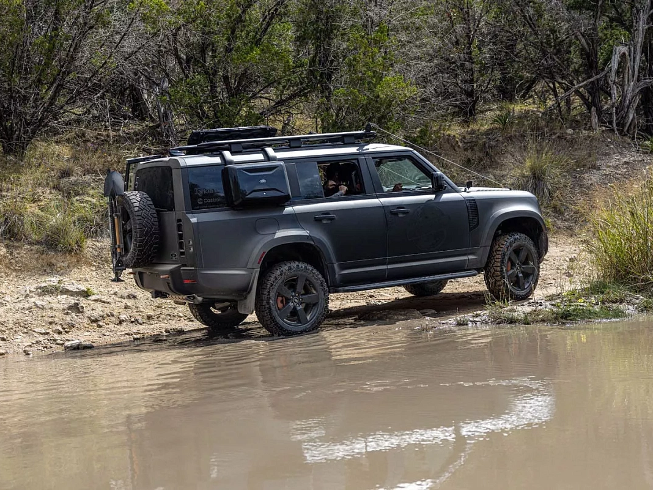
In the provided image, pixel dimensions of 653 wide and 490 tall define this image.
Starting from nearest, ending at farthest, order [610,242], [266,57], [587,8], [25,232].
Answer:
1. [610,242]
2. [25,232]
3. [266,57]
4. [587,8]

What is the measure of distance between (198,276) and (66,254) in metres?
6.23

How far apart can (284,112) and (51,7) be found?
4646mm

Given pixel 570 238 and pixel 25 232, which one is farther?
pixel 570 238

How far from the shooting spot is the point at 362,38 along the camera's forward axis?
25919 millimetres

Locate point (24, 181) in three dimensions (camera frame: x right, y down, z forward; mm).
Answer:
(-4344, -914, 23542)

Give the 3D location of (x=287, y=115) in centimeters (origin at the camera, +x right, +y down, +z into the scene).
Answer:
(-68, -227, 2880)

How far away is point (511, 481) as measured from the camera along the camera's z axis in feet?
21.7

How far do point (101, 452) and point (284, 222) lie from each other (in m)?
7.86

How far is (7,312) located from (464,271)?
16.4ft

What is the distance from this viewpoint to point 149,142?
2805cm

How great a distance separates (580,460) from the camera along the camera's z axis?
22.8 ft

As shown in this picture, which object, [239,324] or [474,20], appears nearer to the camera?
[239,324]

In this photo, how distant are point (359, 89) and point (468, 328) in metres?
11.7

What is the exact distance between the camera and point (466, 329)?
14618 mm

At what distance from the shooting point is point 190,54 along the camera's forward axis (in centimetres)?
2670

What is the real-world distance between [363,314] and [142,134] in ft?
37.0

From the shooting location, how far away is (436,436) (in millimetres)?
7931

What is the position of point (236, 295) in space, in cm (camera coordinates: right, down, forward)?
(-85, 48, 1557)

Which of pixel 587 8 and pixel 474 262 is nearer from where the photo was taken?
pixel 474 262

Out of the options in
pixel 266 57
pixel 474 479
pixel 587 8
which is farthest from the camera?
pixel 587 8

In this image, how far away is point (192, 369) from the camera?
12.5 meters

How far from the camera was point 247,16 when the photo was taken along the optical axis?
26227mm
